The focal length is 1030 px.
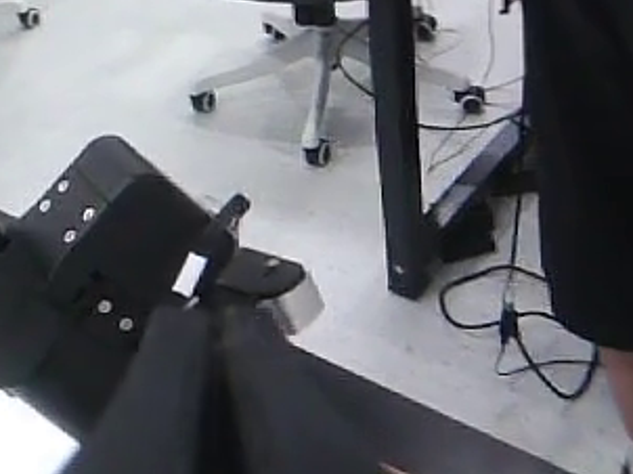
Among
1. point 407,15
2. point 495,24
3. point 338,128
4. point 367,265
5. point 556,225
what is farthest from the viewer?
point 495,24

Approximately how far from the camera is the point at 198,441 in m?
0.096

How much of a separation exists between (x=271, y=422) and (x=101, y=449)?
0.049 feet

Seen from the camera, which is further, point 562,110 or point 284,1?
point 284,1

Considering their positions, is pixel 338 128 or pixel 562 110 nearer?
pixel 562 110

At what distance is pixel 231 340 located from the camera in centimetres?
11.0

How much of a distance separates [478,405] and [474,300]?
22.2 cm

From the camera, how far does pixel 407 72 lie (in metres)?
1.525

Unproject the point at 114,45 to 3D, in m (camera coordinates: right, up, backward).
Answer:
(-0.510, 0.482, -2.543)

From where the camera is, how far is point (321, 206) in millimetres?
1964

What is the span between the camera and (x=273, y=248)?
1882mm

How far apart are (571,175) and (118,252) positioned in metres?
0.730

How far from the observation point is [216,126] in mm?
2207

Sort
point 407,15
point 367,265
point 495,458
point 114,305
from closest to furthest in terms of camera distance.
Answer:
point 114,305
point 495,458
point 407,15
point 367,265

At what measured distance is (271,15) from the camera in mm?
2536

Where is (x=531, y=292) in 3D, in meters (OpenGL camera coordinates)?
(0.345, -0.086, -1.749)

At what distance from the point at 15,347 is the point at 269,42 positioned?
6.919ft

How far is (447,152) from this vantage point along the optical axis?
2.057 metres

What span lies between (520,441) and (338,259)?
468mm

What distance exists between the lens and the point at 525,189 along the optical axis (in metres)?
1.962

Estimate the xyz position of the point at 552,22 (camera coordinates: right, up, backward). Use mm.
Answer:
(217, 199, -964)

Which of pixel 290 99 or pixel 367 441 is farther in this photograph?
pixel 290 99

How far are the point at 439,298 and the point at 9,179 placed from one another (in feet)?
3.096
